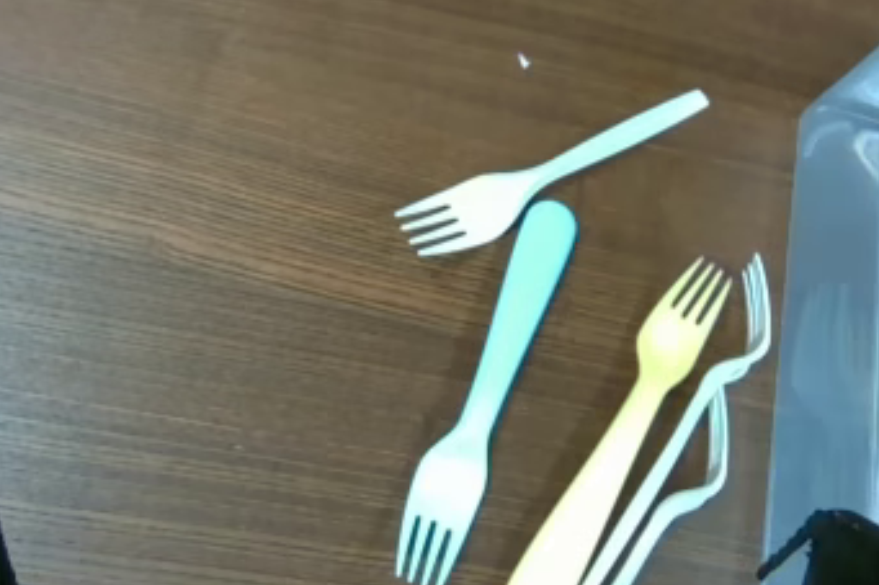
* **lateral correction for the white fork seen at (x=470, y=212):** Right: 2.5 centimetres.
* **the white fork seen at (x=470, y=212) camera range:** 34.0 centimetres.
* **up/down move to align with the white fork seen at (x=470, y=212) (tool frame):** Down: 6.2 centimetres.
